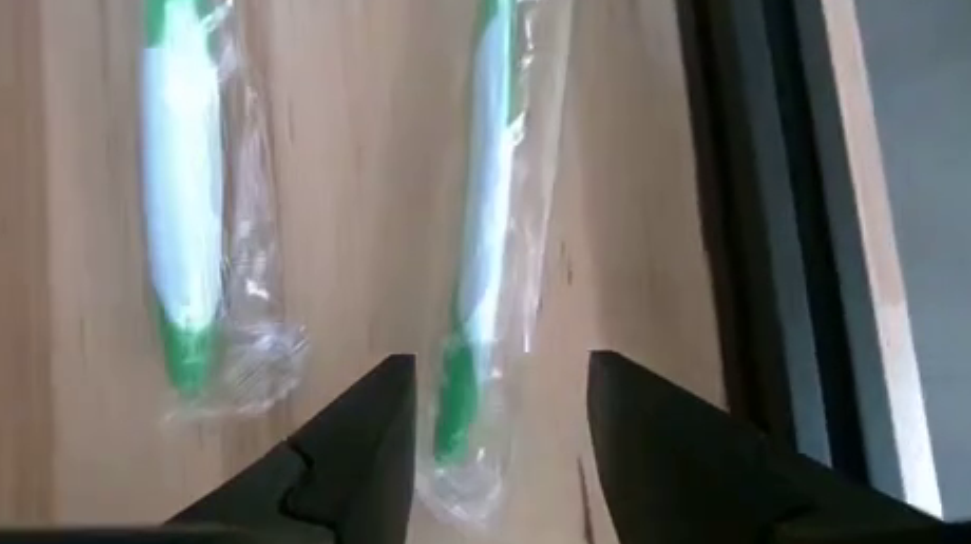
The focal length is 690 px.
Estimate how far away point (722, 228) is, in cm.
14.0
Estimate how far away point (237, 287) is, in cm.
12.8
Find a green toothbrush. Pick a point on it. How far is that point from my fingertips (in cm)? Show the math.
Where the fingertips would meet: pixel (513, 376), depth ≈ 10.9 cm
Green toothbrush: pixel (178, 39), depth ≈ 13.3 cm
Ahead = object depth - fingertip depth = 13.3 - 10.9 = 2.4 cm
Right of the fingertips ≈ -6.3 cm
Down from the fingertips ≈ -6.2 cm
Distance = √(ahead² + right² + down²) = √(2.4² + (-6.3)² + (-6.2)²) = 9.2 cm
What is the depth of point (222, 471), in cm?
12.2
